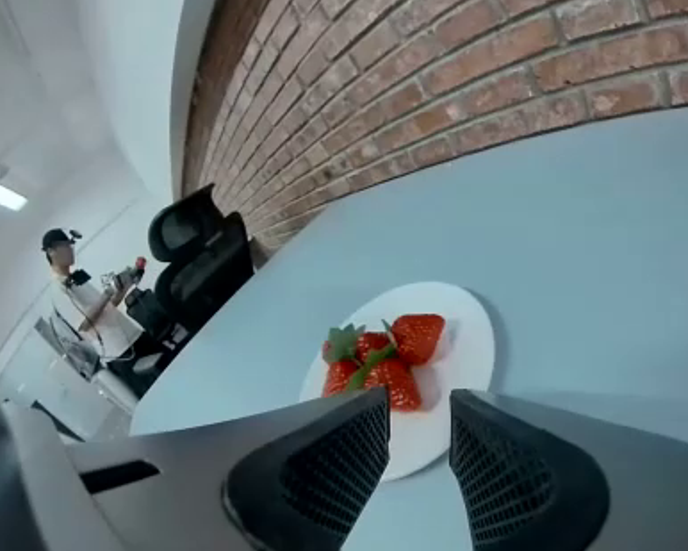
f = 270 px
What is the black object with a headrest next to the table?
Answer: An office chair
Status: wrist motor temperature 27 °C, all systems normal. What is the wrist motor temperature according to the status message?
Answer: 27 °C
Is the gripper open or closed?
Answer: Open
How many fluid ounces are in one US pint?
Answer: There are 16 US fluid ounces in one US pint.
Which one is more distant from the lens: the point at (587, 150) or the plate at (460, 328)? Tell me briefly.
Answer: It would be the point at (587, 150).
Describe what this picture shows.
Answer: A gripper reaches toward a white plate of red strawberries on a pale table beside a brick wall, with a person and a black office chair in the background.
